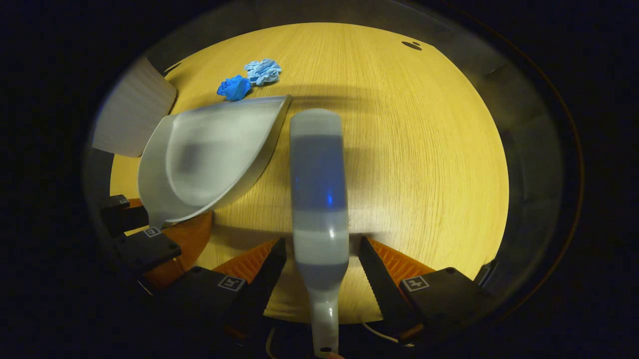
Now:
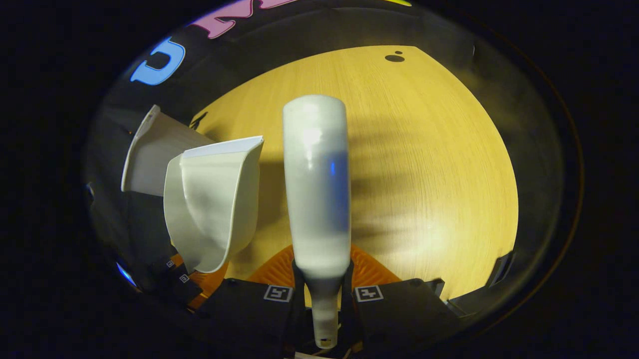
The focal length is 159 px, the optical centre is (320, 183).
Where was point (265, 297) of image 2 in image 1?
on the gripper
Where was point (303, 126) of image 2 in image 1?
moved
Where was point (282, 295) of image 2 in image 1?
on the gripper
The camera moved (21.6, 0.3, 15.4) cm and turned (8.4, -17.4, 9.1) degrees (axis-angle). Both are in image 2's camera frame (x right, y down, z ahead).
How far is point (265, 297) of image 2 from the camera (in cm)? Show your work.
In image 1: it moves with the camera, so can't triangulate
Depth ~ 5.4 cm
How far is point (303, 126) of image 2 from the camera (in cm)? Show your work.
In image 1: it moved, so can't triangulate
Depth ~ 7.7 cm
